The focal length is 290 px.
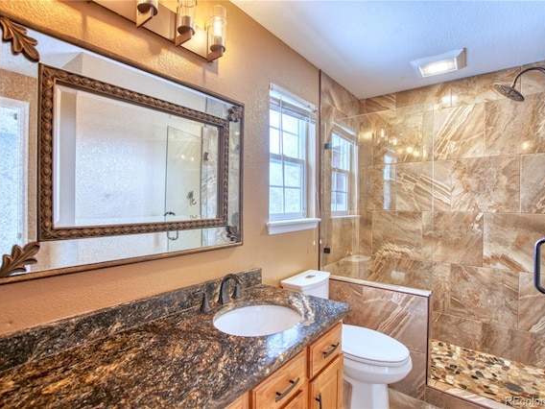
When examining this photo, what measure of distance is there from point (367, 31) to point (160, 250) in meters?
1.77

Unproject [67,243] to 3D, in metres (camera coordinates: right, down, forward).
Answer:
(-0.68, 0.13, 0.92)

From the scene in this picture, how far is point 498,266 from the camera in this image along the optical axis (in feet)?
8.04

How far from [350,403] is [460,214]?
1.83m

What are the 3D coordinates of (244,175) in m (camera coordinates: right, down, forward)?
(-0.16, -0.16, 1.62)

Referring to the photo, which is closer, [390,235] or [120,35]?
[120,35]

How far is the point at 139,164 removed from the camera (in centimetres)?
112

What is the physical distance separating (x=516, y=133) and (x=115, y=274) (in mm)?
2982

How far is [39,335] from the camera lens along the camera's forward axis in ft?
2.81

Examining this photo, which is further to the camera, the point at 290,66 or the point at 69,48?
the point at 290,66

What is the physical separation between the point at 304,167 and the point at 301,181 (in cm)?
12

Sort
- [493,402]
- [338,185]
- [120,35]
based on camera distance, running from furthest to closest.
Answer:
[338,185]
[493,402]
[120,35]

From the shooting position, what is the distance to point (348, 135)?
276 centimetres

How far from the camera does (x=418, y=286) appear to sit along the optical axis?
277cm

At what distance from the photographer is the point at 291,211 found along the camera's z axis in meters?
2.09

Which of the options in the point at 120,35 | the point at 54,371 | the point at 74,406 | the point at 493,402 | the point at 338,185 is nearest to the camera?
the point at 74,406

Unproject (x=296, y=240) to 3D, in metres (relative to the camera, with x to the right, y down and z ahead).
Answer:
(0.17, 0.26, 2.10)

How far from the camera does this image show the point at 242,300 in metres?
1.45

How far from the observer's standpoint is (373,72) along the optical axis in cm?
244

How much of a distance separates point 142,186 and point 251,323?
818 millimetres

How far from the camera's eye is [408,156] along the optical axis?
2816mm

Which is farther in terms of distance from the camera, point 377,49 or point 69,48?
point 377,49

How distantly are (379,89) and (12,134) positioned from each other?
9.41ft
